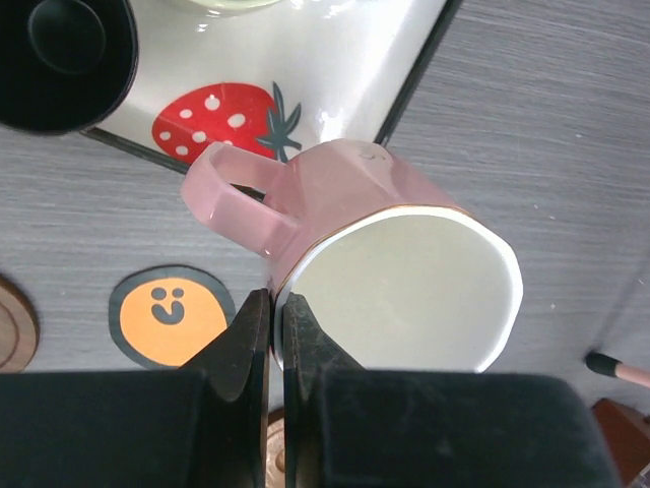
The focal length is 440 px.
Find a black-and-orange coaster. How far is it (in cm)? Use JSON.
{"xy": [170, 302], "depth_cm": 29.2}
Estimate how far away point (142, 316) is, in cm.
29.1
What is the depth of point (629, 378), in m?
0.40
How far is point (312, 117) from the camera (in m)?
0.26
